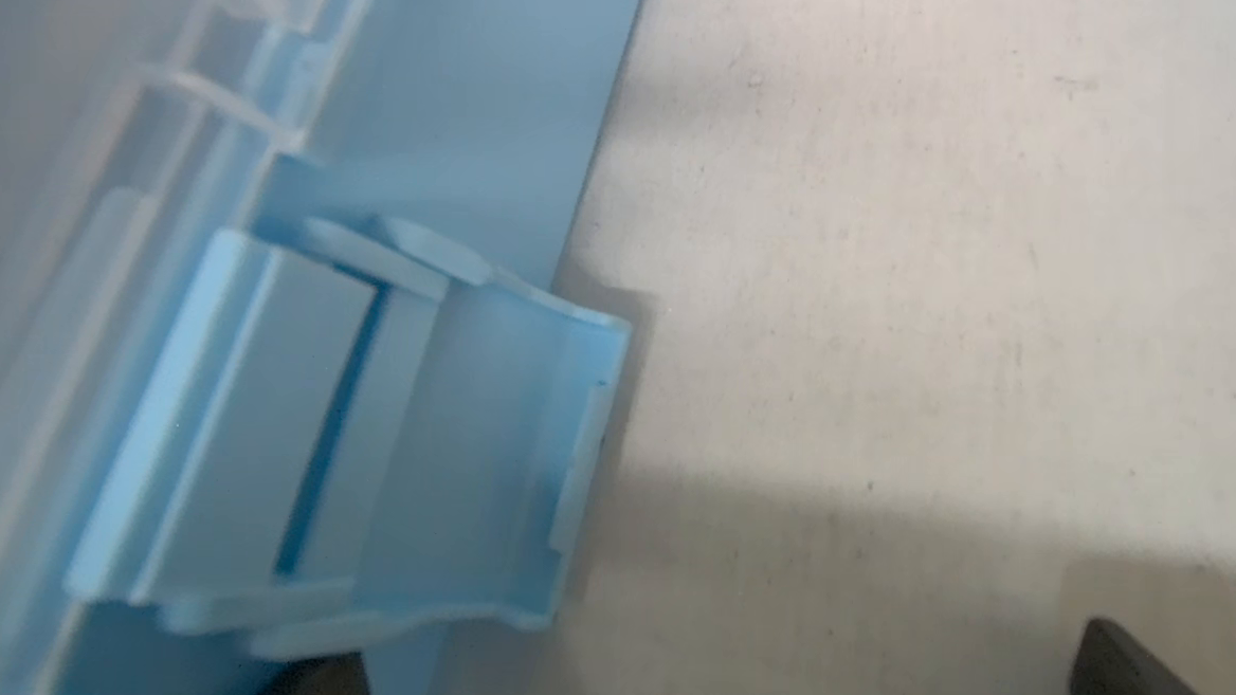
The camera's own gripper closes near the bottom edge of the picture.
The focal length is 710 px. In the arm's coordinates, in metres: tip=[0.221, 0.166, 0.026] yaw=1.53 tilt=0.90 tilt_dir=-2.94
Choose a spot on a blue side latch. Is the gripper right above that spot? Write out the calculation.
Blue side latch: pixel (345, 487)
Where the gripper would land: (730, 664)
Error right in the picture ~ -0.031 m
Error up in the picture ~ 0.019 m
Picture right, in the arm's axes = (cos(yaw), sin(yaw)) = (cos(1.53), sin(1.53)) = (0.041, 0.999)
Picture up, in the arm's axes = (-sin(yaw), cos(yaw)) = (-0.999, 0.041)
Move = error right * picture right + error up * picture up = -0.031 * (0.041, 0.999) + 0.019 * (-0.999, 0.041) = (-0.020, -0.030) m
Target = tip + move = (0.221, 0.166) + (-0.020, -0.030) = (0.201, 0.136) m
Distance to move = sqrt((-0.020)**2 + (-0.030)**2) = 0.036 m
Lined up (within 0.02 m)? 0.036 >= 0.02, so no
